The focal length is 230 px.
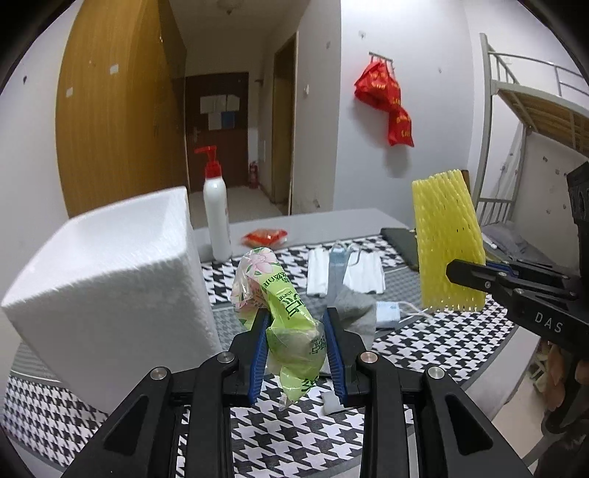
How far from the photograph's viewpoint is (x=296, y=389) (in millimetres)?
99

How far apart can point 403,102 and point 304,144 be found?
871mm

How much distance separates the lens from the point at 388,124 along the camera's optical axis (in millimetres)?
1260

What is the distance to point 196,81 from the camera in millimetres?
2526

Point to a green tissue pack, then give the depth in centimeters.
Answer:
(283,305), 10.9 centimeters

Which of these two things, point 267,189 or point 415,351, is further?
point 267,189

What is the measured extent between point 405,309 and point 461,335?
9.7 cm

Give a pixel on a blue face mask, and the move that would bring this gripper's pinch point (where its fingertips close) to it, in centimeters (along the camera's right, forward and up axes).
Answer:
(388, 311), offset (11.9, 14.0, -3.7)

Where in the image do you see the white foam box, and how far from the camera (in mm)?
(110,283), 89 mm

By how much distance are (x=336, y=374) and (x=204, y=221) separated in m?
2.65

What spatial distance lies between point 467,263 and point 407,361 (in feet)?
0.48

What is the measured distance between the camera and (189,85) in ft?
8.29

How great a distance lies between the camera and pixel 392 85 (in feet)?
3.33

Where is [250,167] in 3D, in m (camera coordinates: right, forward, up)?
(-0.769, 3.531, 1.476)

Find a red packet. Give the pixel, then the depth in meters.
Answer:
(265, 237), 0.428 meters

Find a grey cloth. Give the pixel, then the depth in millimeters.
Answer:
(355,305), 252 millimeters

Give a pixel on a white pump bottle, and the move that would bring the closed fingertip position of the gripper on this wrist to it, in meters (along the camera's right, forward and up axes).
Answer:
(217,224), offset (-0.128, 0.223, 0.086)

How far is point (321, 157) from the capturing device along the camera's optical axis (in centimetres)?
149.0

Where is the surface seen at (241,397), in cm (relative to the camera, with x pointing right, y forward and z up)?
(-1.8, 6.3, -4.7)

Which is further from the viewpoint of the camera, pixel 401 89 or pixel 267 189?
pixel 267 189

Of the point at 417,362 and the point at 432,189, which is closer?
the point at 432,189

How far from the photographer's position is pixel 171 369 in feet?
0.44

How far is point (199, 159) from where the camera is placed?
3.24m
